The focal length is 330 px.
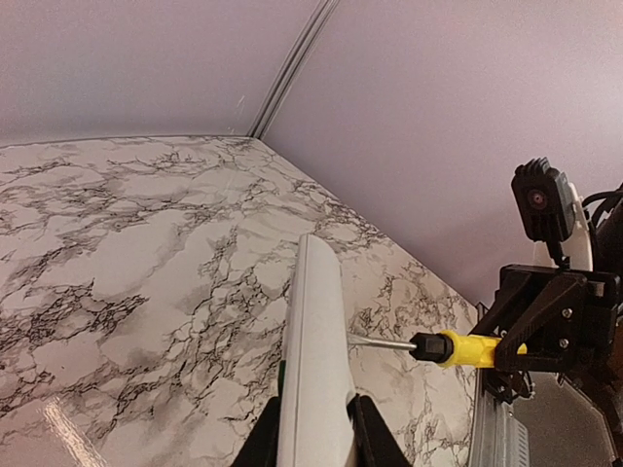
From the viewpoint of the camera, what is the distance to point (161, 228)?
1.221 ft

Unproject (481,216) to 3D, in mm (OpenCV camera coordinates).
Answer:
(367, -53, 676)

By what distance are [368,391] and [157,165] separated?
1.467 ft

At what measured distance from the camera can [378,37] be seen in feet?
2.23

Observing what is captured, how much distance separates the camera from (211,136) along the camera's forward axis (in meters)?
0.69

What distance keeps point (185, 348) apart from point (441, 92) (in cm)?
69.8

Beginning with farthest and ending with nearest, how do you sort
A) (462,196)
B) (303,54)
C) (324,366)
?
(303,54), (462,196), (324,366)

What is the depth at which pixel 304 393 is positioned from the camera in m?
0.07

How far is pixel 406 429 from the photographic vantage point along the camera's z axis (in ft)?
1.01

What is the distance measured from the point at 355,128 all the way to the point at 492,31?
1.340 feet

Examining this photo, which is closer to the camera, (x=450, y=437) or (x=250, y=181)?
(x=450, y=437)

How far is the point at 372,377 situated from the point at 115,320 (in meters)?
0.28

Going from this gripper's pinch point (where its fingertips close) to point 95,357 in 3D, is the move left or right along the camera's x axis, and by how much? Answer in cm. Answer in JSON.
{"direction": "left", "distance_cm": 17.6}

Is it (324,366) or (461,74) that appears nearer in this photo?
(324,366)

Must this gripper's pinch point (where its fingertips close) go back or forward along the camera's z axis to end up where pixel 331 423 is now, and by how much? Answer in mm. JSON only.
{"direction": "back", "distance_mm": 25}

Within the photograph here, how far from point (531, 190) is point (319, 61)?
0.73 m

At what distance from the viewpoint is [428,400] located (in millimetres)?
365

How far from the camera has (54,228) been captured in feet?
0.89

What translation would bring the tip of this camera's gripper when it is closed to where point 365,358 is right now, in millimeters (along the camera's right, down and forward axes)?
(56, 89, 283)

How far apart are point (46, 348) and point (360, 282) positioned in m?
0.43

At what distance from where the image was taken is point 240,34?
58.7cm

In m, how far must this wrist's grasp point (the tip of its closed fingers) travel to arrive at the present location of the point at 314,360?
0.02

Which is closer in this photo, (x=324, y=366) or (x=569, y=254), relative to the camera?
(x=324, y=366)

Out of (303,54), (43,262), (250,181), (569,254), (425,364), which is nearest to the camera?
(569,254)

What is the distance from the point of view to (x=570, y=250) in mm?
187

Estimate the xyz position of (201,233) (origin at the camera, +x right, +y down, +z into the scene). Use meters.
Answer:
(-0.149, -0.009, 0.407)

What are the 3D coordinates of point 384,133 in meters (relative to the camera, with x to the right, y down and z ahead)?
(0.157, -0.248, 0.732)
